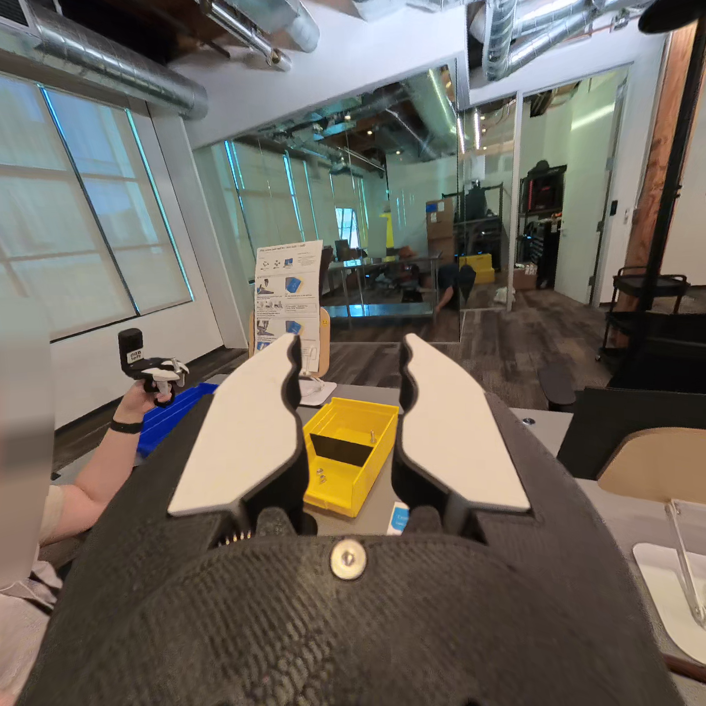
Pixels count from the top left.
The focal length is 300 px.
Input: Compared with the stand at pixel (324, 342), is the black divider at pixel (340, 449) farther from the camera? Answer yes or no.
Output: No
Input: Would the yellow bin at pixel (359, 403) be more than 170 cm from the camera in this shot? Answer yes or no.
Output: No
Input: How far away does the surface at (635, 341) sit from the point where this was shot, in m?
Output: 0.765 m
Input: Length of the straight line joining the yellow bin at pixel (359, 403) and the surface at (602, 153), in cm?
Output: 437.5 cm
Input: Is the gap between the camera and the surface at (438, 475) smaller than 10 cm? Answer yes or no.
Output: Yes
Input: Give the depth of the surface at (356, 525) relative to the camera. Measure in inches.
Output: 23.9 in
